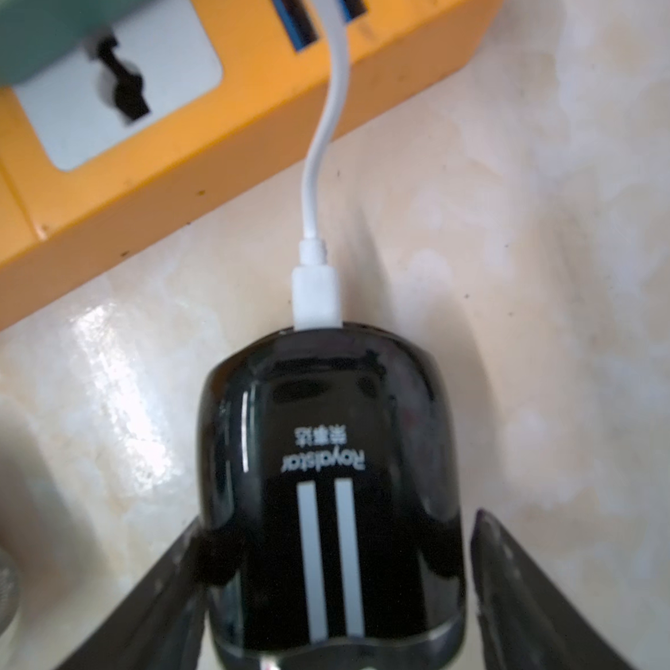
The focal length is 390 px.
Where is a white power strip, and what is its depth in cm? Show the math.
Position in the image: (166, 49)
Edge pixels: (34, 130), (204, 31)
Apparent span = √((204 - 34)² + (130 - 31)²) = 197 px
Actual span ≈ 3.4 cm
Depth = focal length × actual span / apparent span = 390 × 3.4 / 197 = 6.7 cm
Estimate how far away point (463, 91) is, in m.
0.099
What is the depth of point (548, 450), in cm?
10.7
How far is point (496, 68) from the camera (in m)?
0.099
